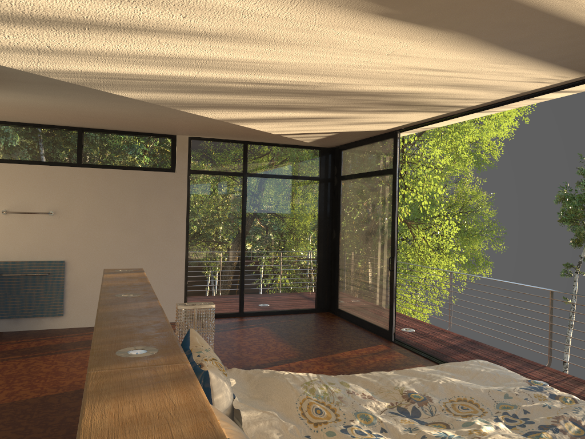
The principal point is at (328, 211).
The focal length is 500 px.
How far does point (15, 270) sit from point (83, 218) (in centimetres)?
94

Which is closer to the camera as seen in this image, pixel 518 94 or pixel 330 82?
pixel 330 82

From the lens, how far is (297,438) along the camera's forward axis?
1917 millimetres

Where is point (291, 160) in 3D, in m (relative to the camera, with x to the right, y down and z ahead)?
(-0.53, -0.76, 7.42)

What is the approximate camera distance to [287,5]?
56.7 inches

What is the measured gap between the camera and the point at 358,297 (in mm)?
6778

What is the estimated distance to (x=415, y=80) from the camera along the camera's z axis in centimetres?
285

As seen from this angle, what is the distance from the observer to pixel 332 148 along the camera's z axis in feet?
25.2

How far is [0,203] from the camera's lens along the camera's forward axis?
591 centimetres

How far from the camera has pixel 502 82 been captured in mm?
3307

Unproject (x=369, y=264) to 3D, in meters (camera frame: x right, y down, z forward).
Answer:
(0.53, 0.68, 6.52)

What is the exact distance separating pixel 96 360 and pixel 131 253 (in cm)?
510

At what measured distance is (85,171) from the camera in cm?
626

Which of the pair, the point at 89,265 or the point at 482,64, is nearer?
the point at 482,64

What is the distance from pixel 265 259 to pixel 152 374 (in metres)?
5.74

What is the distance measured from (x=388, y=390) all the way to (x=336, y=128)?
9.80 feet

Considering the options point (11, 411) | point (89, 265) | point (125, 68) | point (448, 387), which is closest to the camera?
point (125, 68)

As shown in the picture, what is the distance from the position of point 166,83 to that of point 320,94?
3.22 ft

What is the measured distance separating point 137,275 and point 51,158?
3251 millimetres

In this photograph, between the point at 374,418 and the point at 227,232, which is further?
the point at 227,232

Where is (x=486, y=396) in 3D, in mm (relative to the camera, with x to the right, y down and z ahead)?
(785, 914, 2502)

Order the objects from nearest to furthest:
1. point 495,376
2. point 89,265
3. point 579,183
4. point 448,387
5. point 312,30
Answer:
point 312,30, point 448,387, point 495,376, point 89,265, point 579,183

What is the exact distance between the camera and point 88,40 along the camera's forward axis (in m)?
1.54
